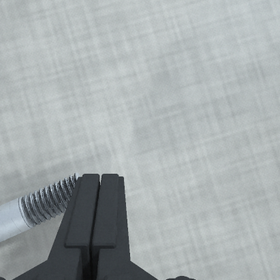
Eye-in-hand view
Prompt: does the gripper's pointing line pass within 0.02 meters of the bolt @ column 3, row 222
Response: No.

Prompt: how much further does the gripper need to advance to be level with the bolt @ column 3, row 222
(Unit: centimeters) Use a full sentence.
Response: The remaining forward travel before the fingers are even with the bolt @ column 3, row 222 is 0.8 centimeters.

